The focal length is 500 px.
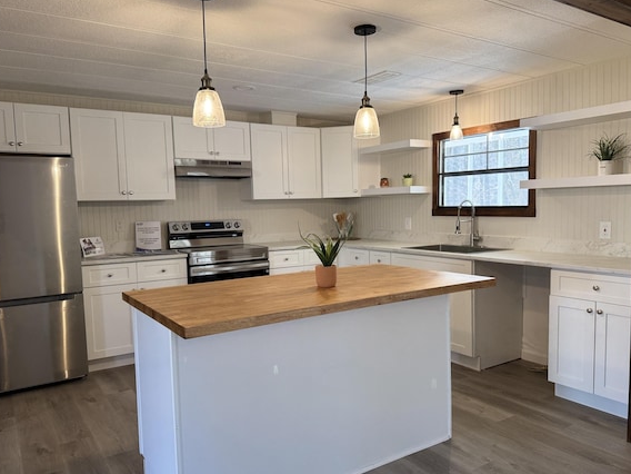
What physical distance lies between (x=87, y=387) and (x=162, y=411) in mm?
1993

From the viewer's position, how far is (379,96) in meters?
4.43

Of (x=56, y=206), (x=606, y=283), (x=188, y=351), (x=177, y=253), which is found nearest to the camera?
(x=188, y=351)

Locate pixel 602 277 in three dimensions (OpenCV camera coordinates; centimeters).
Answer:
(171, 24, 294)

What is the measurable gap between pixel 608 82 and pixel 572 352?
186cm

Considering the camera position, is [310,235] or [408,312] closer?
[408,312]

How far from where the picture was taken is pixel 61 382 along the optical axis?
3819 millimetres

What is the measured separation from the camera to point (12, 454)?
2699mm

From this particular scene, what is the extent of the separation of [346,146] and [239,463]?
3.75 meters

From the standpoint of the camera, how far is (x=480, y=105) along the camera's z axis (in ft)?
14.1

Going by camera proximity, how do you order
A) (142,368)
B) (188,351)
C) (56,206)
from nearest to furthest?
(188,351), (142,368), (56,206)

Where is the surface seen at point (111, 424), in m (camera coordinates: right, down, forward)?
(-1.24, 1.14, 3.03)

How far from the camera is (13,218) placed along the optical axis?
11.5ft

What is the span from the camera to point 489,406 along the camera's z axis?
123 inches

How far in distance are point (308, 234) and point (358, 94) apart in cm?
185

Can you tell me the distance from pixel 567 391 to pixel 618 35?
2.21 metres

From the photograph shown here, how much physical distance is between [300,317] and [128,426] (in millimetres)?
1693

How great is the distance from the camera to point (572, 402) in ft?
10.4

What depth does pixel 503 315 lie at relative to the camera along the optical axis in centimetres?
394

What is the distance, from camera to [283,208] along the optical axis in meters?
5.53

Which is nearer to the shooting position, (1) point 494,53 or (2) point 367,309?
(2) point 367,309

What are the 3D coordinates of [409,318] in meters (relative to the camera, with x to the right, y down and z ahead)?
(0.48, 0.42, 2.55)

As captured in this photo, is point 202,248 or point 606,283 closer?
point 606,283
